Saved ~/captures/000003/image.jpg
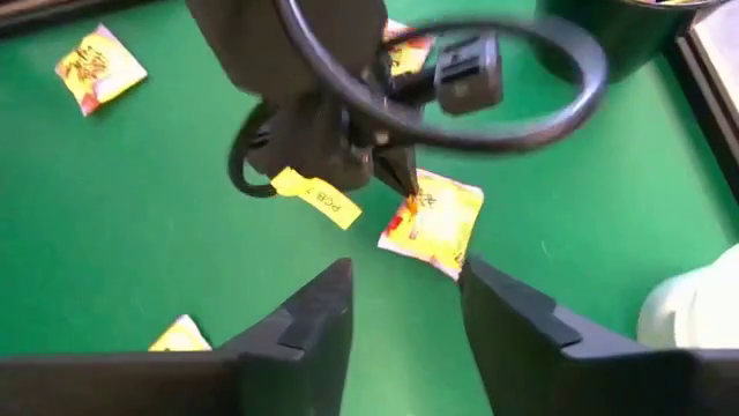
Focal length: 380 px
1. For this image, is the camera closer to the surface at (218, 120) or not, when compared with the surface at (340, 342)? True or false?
false
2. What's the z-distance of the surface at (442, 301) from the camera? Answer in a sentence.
It's 31.7 cm away.
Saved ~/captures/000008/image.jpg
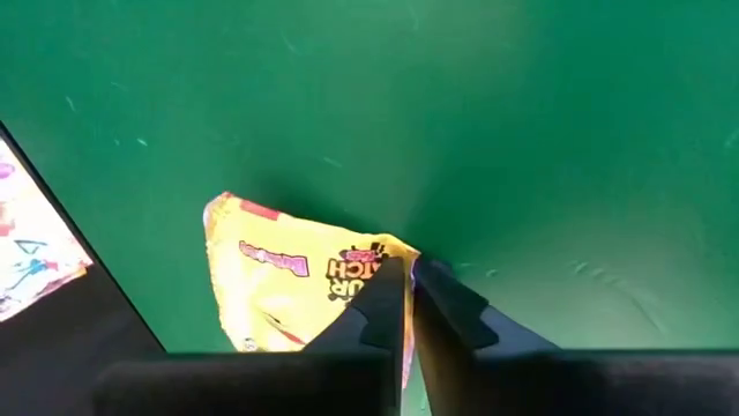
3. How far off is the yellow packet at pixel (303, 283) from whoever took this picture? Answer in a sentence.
I'd say 10.5 cm.
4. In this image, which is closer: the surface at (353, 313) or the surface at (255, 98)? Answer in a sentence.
The surface at (353, 313) is nearer the lens.
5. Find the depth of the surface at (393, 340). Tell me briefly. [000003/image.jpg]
Looks like 31.3 cm.
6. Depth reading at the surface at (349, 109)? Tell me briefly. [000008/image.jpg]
Depth: 8.8 cm.
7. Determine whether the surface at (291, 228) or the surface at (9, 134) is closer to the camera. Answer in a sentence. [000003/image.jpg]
Pretty sure it's the surface at (291, 228).
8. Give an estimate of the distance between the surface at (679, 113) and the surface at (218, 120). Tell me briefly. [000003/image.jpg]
Roughly 43.8 cm in a straight line.
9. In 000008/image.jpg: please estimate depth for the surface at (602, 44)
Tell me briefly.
6.1 cm from the camera.
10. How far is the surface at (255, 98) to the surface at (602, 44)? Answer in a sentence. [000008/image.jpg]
They're about 7.8 cm apart.
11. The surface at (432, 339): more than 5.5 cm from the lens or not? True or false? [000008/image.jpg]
true
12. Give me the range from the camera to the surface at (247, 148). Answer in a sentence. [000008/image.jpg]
Its depth is about 10.8 cm.
